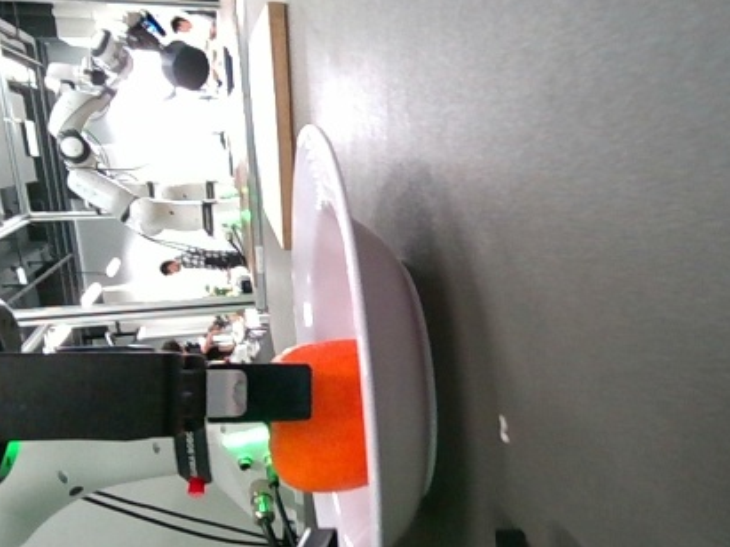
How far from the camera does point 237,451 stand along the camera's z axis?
791 mm

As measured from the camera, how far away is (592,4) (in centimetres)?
13.3

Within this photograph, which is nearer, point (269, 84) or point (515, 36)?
point (515, 36)

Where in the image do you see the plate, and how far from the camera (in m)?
(388, 317), 0.227 m

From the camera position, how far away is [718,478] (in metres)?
0.100

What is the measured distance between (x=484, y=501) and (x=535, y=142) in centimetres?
11.1

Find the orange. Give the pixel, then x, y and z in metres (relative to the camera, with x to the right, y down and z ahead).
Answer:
[317,423], at (-0.018, 0.056, 0.256)

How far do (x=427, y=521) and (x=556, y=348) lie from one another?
0.152m

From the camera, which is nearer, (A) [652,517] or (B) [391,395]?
(A) [652,517]

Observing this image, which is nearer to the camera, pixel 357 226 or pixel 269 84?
pixel 357 226

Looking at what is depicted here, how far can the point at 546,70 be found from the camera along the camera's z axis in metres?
0.154

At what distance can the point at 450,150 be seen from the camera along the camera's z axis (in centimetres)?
22.2

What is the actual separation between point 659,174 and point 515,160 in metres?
0.061

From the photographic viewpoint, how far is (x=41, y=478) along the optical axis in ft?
2.449

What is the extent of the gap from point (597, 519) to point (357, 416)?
0.127m

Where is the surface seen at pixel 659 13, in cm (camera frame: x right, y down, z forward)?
(4.9, -4.3, 11.2)

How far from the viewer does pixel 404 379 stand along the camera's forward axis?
0.737 feet

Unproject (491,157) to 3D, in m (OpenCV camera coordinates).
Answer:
(0.035, -0.032, 0.189)

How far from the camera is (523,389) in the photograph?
0.173 metres
